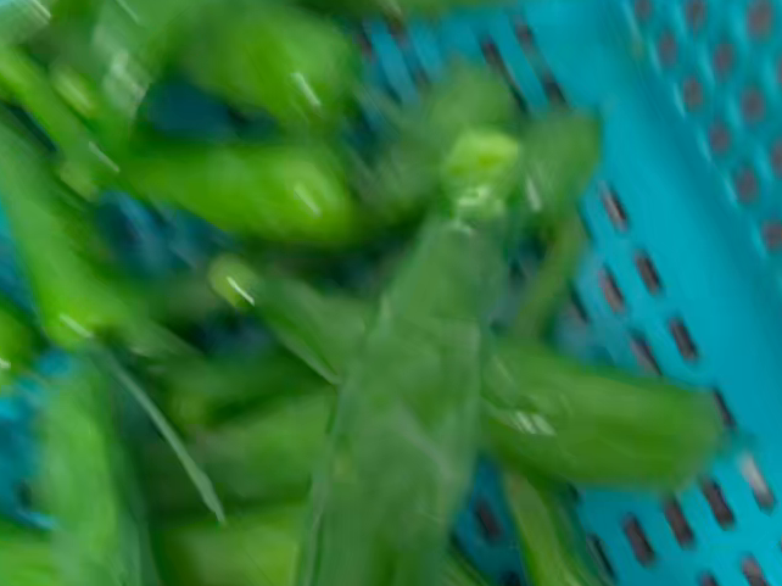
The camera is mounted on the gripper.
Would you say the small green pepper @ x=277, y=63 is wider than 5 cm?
no
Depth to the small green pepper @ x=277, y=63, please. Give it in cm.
Close to 18.1 cm.
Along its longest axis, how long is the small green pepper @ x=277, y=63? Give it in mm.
Somewhere around 38 mm.
